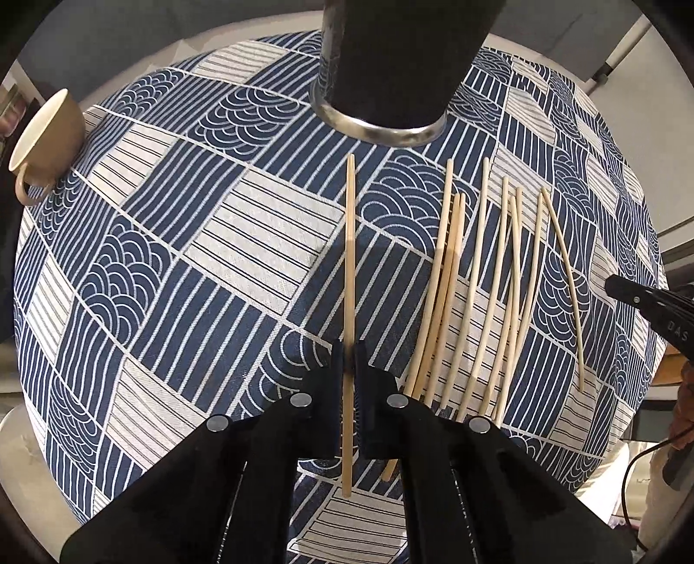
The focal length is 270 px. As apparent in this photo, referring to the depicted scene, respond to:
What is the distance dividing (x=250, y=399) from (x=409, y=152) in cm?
19.4

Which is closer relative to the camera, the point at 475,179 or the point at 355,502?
the point at 355,502

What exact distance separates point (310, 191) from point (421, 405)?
0.444ft

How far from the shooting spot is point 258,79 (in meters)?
0.18

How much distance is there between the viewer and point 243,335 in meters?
0.14

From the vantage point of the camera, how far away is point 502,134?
0.20 meters

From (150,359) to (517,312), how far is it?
23.9 cm

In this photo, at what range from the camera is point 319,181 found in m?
0.16

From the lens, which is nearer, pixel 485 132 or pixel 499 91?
pixel 485 132

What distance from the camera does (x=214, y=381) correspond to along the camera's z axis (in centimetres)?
12.9

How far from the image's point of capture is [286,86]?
0.587 ft

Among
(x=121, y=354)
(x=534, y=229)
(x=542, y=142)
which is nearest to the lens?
(x=121, y=354)

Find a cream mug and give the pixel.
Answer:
(41, 143)

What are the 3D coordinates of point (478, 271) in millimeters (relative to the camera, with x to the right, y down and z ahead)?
(87, -8, 160)

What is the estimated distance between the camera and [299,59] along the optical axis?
19.0 cm

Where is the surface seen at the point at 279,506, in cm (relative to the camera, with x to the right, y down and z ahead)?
(-1.4, 4.7, 4.0)

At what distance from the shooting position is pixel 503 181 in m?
0.18

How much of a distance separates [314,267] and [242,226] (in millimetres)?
51
